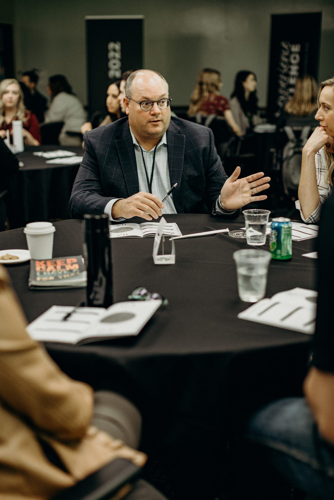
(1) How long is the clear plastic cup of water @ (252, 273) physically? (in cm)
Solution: 12 centimeters.
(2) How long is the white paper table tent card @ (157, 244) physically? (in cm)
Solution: 13 centimeters.
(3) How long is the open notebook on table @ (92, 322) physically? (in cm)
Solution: 28 centimeters.
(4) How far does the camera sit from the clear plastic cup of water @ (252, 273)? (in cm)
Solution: 168 centimeters.
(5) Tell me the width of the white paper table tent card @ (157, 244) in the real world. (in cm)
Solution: 6 centimeters.
